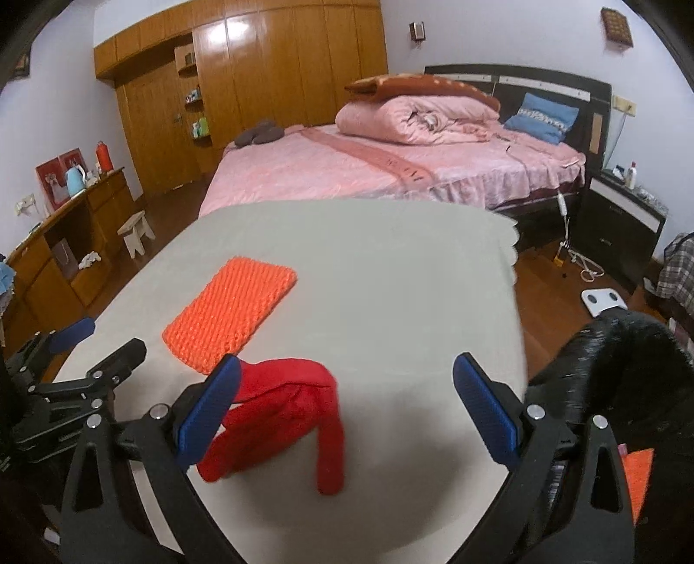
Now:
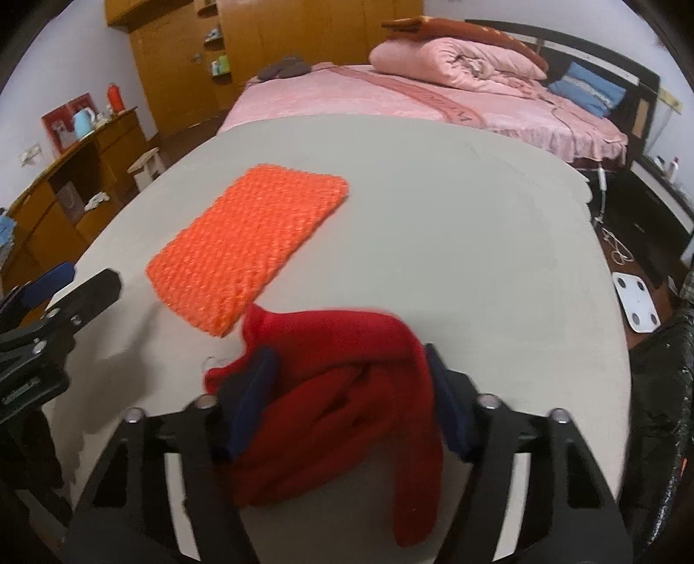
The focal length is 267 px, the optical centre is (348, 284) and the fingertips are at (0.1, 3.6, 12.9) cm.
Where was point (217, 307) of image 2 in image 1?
[214, 359]
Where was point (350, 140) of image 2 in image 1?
[303, 229]
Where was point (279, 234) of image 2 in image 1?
[250, 311]
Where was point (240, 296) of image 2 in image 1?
[228, 352]
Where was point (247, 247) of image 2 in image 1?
[230, 321]
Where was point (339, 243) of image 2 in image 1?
[289, 316]
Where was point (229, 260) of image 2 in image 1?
[219, 329]
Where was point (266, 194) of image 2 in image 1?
[240, 282]
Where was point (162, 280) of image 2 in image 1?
[176, 343]
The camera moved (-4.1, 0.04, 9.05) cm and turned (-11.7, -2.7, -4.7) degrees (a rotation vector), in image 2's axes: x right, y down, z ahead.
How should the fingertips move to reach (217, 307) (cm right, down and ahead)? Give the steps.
Same point in image 1: (214, 359)
Lens distortion: too large to triangulate
Estimated depth ~ 13.6 cm
Right of the camera ~ -7.3 cm
Down from the camera ~ 1.3 cm
From the fingertips = (right, down, depth) - fingertips = (-7.3, 1.3, 13.6) - (0.1, 3.6, 12.9) = (-7.4, -2.3, 0.7) cm
Between the fingers? no
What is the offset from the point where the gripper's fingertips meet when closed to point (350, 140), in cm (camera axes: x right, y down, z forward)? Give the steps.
Same point in image 1: (303, 229)
Lens distortion: too large to triangulate
Estimated depth ~ 27.8 cm
Right of the camera ~ 0.3 cm
Down from the camera ~ -16.7 cm
From the fingertips = (right, down, depth) - fingertips = (0.3, -16.7, 27.8) - (0.1, 3.6, 12.9) = (0.2, -20.3, 14.9) cm
Between the fingers? no
